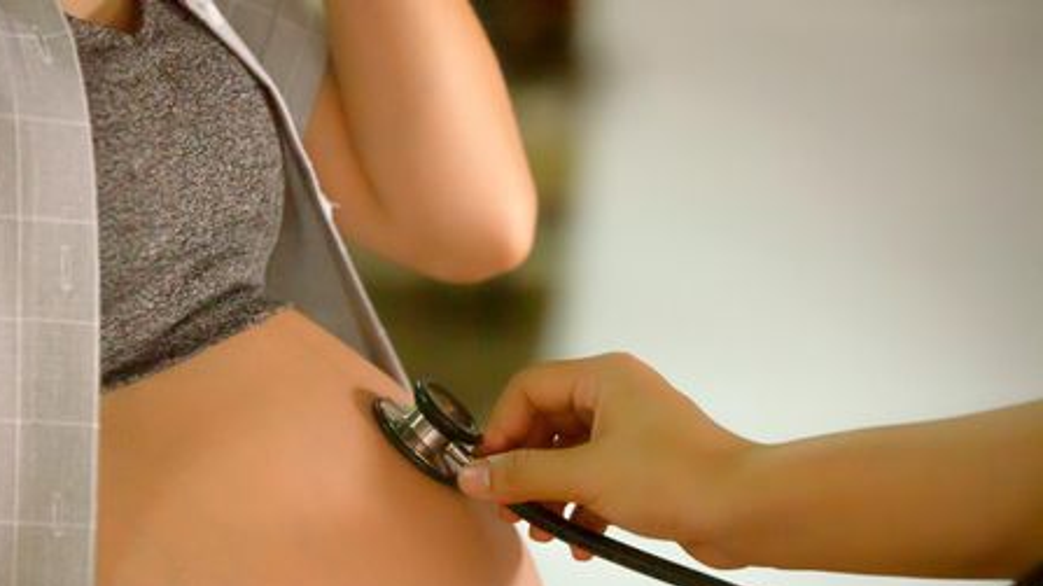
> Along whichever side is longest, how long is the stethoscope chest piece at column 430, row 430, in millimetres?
Approximately 44 mm.
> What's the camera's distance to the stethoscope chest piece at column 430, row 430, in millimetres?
Approximately 797 mm.
